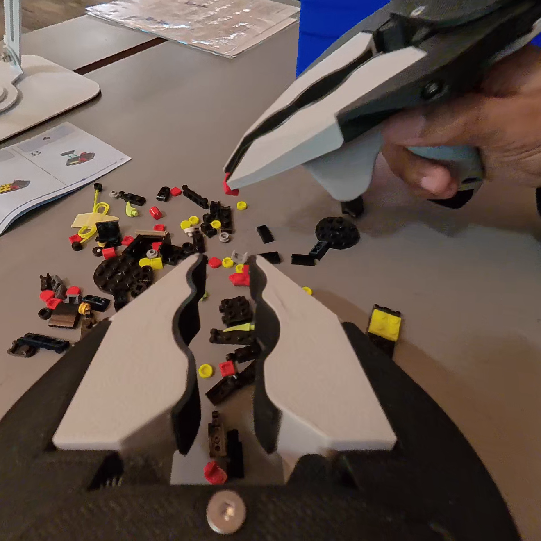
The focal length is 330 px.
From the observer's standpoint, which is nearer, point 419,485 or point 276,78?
point 419,485

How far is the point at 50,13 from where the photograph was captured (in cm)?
246.8

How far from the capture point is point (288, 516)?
0.048 meters

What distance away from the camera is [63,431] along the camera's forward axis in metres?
0.059

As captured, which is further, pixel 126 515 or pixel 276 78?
pixel 276 78

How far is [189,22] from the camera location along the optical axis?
52.3 cm

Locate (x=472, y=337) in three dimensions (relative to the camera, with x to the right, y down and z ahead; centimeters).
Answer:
(12.4, 4.3, 22.0)

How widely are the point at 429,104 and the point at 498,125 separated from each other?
35 millimetres

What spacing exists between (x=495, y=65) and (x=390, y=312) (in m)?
0.134

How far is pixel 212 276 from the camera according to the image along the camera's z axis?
228 mm

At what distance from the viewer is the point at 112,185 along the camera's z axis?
0.911 feet

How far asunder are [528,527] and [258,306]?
0.168 meters

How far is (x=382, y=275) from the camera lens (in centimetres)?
24.4

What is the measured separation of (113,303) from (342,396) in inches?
6.98

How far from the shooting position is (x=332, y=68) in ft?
0.599

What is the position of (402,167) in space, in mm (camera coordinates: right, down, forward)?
(76, -60, 210)

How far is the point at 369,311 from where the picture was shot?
0.224 metres

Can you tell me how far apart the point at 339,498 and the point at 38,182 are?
1.040 ft

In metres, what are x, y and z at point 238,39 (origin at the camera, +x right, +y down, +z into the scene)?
(-0.050, -0.330, 0.492)

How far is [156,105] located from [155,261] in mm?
229
